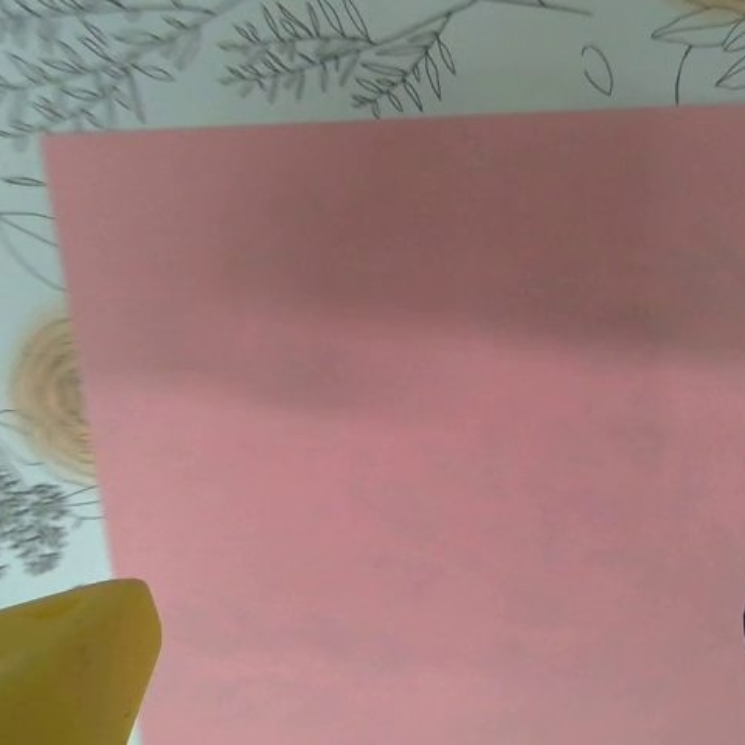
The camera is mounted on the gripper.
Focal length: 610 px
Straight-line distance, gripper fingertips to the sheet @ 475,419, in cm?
5.4
